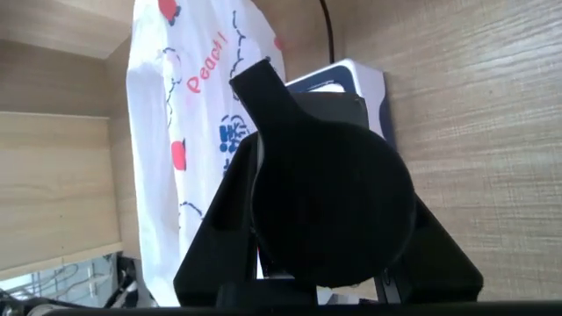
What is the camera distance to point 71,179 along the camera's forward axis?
1.974 feet

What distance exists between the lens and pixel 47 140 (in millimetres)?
576

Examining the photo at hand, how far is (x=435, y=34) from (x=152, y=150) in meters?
0.332

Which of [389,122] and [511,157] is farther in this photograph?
[389,122]

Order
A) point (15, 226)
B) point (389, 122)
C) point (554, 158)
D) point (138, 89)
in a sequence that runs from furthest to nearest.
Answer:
point (15, 226)
point (138, 89)
point (389, 122)
point (554, 158)

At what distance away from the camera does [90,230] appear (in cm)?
62.1

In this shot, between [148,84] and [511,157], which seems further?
[148,84]

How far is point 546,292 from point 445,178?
9.5 centimetres

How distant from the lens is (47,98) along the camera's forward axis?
571 millimetres

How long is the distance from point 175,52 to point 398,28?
20.4 cm

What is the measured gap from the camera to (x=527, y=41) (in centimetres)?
19.5

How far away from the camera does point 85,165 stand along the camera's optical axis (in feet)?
2.048

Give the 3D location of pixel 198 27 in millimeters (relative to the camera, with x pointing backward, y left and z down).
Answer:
(-284, 80, -127)

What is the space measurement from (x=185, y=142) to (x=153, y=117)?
0.130 meters

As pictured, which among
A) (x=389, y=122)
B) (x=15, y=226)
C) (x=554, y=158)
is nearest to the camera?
(x=554, y=158)

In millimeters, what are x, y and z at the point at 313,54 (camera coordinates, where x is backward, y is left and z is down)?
(-309, -36, -109)

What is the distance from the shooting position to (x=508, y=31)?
0.201 metres

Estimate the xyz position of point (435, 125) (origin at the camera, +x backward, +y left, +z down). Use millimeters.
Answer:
(-231, -127, -25)

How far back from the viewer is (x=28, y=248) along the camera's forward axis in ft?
1.781

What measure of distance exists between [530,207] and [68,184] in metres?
0.739

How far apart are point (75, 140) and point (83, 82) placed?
0.127 m

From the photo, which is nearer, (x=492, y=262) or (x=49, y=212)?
(x=492, y=262)

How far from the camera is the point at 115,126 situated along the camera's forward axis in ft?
2.086
